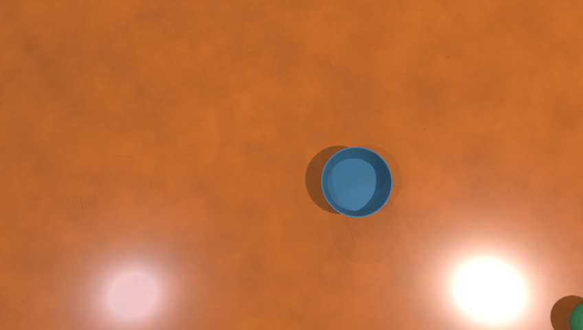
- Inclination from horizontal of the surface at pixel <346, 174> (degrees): 0
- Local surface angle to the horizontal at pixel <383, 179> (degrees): 71
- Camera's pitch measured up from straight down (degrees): 8
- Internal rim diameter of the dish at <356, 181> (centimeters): 6
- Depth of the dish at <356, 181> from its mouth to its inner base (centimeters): 2
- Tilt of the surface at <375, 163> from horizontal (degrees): 71
